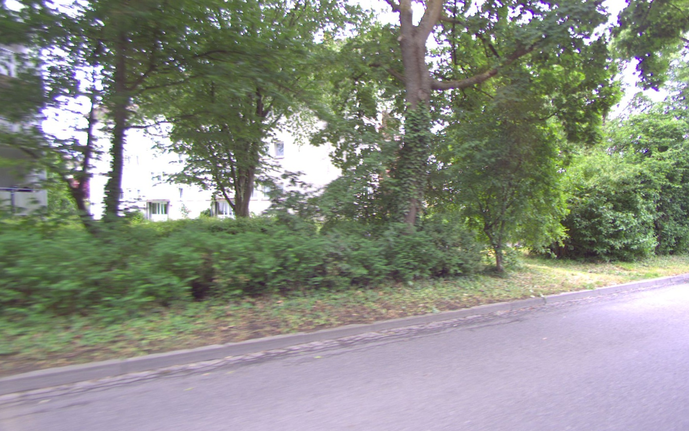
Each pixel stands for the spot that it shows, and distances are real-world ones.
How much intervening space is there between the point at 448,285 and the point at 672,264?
9.44 metres

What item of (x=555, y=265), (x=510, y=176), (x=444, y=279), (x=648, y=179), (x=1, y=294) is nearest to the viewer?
(x=1, y=294)

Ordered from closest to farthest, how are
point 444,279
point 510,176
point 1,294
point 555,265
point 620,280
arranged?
point 1,294, point 444,279, point 510,176, point 620,280, point 555,265

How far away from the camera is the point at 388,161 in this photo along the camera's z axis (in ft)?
24.6

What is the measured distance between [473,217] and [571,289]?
10.9ft

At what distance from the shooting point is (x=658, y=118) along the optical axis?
44.4ft

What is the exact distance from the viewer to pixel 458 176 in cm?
868

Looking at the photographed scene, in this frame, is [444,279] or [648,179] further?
[648,179]

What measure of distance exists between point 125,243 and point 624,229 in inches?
578

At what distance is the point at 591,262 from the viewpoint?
1177cm

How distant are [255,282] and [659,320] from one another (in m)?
6.50

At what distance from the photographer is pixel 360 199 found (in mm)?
7842

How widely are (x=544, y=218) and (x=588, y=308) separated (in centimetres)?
320

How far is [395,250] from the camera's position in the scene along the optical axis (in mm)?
6906

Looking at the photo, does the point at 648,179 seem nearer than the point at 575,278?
No

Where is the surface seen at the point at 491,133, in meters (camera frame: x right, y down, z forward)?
(3.62, -1.93, 9.33)

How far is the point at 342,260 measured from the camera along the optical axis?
22.1 feet

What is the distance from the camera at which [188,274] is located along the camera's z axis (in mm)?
4999

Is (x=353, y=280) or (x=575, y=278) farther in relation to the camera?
(x=575, y=278)

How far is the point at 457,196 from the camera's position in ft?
28.3

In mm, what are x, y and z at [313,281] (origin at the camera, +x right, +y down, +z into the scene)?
(-500, 1020, 6105)

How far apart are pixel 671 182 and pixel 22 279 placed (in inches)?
703

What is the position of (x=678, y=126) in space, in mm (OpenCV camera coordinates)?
(11620, -2969, 13209)
